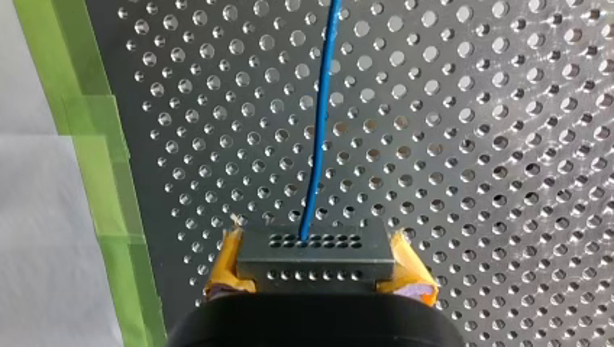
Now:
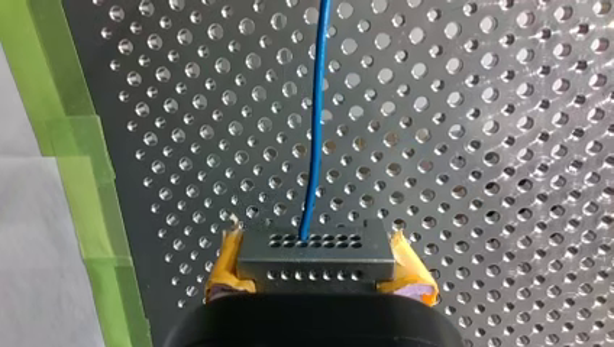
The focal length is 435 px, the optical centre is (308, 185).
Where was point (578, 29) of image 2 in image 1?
[589, 15]
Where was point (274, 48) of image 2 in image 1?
[288, 30]
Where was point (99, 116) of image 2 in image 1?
[114, 96]
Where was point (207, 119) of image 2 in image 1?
[221, 100]
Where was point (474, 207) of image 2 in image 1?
[481, 191]
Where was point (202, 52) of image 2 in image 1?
[216, 33]
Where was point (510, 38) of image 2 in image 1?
[521, 23]
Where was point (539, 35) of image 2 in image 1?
[550, 20]
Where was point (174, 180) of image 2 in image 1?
[187, 160]
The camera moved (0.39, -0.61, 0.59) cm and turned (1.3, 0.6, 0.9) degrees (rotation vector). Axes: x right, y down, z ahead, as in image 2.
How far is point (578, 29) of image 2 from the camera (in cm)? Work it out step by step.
Same point in image 1: (589, 15)
Lens distortion: small
With the camera's turn undone = (589, 15) rotated by (-1.3, -0.6, -0.9) degrees = (578, 23)
Parallax in y = 23 - 29 = -6 px, too small to triangulate
Estimated depth ~ 24.6 cm
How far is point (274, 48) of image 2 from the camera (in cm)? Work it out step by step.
Same point in image 1: (288, 30)
Lens distortion: small
With the camera's turn undone = (288, 30) rotated by (-1.3, -0.6, -0.9) degrees = (281, 41)
Parallax in x = 281 - 274 = 7 px, too small to triangulate
Estimated depth ~ 26.8 cm
